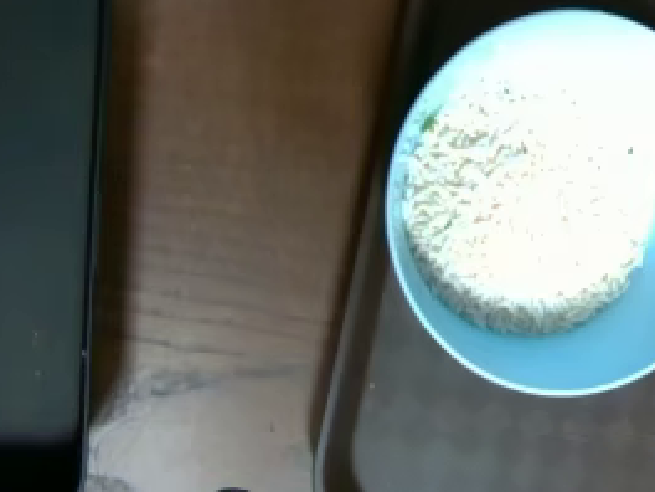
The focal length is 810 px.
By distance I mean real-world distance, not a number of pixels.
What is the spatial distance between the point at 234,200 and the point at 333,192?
3.2 centimetres

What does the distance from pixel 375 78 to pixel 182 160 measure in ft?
0.225

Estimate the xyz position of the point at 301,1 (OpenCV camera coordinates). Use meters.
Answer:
(-0.008, -0.081, 0.275)

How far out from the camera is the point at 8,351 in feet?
0.917

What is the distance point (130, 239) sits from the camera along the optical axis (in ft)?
0.919

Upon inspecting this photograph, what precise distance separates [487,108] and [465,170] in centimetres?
2.3

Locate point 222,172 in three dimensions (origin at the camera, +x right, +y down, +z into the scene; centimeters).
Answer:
(-3.3, -2.4, 27.9)

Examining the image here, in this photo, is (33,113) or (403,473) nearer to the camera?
(33,113)

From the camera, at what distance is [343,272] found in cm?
28.5

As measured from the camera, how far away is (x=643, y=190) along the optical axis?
27.5 cm

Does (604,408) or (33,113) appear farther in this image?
(604,408)

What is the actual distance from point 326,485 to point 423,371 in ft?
0.168

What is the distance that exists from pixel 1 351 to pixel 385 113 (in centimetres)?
14.3

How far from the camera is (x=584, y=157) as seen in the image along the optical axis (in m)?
0.272

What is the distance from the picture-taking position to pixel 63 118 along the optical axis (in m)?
0.273

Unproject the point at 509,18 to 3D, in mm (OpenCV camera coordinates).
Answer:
(64, -80, 277)

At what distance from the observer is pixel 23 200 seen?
0.903ft

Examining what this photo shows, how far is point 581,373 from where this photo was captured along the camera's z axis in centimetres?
25.7

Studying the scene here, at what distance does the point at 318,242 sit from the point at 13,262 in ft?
0.305

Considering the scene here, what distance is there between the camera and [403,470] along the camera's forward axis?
29.3 cm

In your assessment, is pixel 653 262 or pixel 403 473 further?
pixel 403 473
